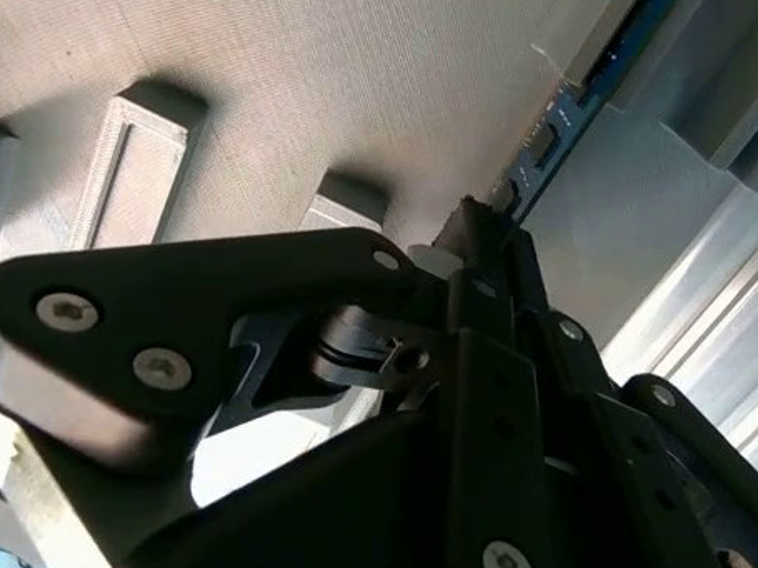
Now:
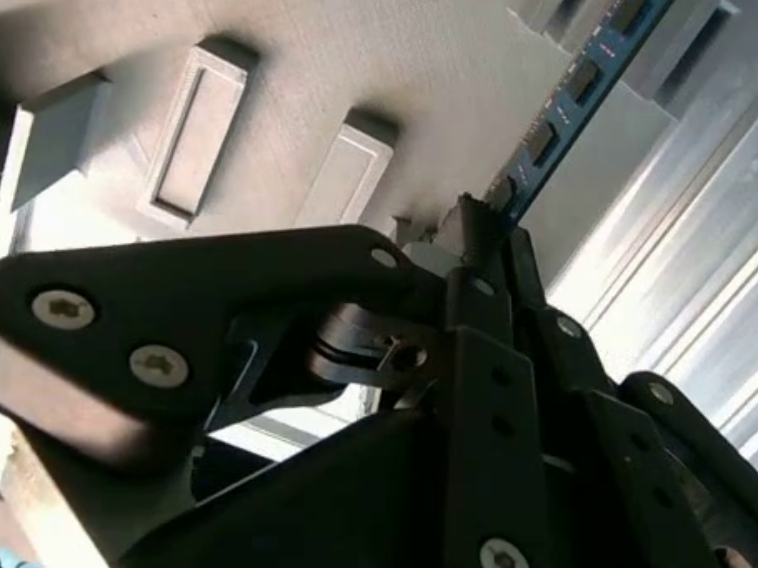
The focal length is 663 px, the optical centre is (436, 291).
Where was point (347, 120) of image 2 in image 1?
[322, 188]
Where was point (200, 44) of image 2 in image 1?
[127, 92]
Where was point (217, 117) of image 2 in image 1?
[152, 184]
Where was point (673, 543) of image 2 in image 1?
on the gripper
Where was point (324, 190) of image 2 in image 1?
hidden
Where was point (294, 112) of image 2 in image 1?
[254, 174]
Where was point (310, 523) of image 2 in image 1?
on the gripper
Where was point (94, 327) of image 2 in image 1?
on the gripper
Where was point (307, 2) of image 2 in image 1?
[267, 36]
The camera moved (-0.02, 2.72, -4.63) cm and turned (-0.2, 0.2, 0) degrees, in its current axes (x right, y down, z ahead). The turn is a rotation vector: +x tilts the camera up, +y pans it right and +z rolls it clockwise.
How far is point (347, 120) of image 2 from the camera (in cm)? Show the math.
In image 1: (322, 188)
Lens distortion: small
With the camera's turn undone = (322, 188) rotated by (0.2, -0.2, 0) degrees = (320, 186)
Disparity in y = 186 - 120 = 66 px
Pixels from centre = 186 - 291 = -105 px
Depth = (focal length * move down - pixels from centre * move ahead) / disparity = (663 * 2.72 - (-105) * (-4.63)) / 66 = (1803.36 - 486.15) / 66 = 1317.21 / 66 = 20.0 cm
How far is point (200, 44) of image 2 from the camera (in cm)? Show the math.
In image 1: (127, 92)
Lens distortion: small
With the camera's turn undone = (127, 92) rotated by (0.2, -0.2, 0) degrees = (124, 89)
Disparity in x = 124 - 200 = -76 px
Pixels from centre = 124 - 436 = -312 px
Depth = (focal length * move right - pixels from centre * move ahead) / disparity = (663 * (-0.02) - (-312) * (-4.63)) / (-76) = (-13.26 - 1444.56) / (-76) = -1457.82 / (-76) = 19.2 cm
